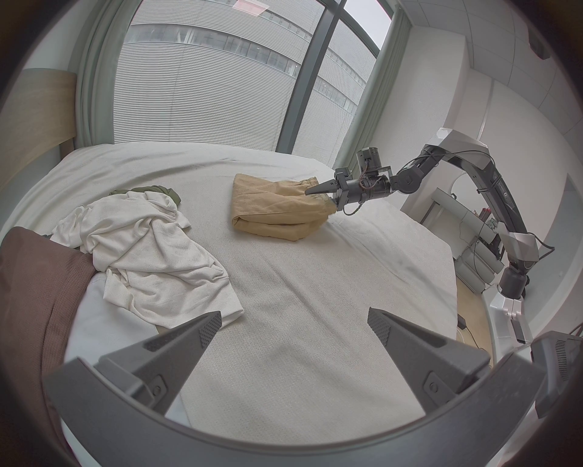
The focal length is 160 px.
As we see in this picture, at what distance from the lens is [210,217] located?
0.299m

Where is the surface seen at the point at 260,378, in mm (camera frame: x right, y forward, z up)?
(-31, 123, -147)

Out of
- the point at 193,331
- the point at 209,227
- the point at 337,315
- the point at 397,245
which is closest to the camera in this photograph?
the point at 193,331

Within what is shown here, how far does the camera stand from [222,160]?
569 millimetres

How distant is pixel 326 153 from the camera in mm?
1625

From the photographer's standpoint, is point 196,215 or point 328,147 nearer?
point 196,215

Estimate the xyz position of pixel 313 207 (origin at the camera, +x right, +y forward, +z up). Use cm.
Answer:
(4.9, 33.0, 5.5)

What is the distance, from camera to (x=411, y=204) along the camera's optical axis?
1813 millimetres

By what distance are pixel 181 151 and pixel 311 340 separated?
0.857 metres

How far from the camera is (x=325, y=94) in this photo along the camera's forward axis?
1.151 m

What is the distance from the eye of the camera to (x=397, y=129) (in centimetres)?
140.4

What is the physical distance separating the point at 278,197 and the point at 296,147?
4.253ft

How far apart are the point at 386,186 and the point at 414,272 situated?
0.252 metres

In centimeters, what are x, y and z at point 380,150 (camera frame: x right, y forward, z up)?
(109.8, 162.4, 101.6)

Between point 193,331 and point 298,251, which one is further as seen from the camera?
point 298,251

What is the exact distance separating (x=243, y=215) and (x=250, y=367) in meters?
0.235

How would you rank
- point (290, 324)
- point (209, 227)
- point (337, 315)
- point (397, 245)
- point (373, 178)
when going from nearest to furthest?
point (290, 324) → point (337, 315) → point (209, 227) → point (373, 178) → point (397, 245)

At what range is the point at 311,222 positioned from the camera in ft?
1.127

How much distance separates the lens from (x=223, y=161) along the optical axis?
57.4cm

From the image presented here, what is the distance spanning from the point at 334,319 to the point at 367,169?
0.328 meters

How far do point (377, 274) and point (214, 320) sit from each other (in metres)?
0.338

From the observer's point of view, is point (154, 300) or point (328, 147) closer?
point (154, 300)

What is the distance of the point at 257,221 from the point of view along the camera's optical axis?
0.292 meters
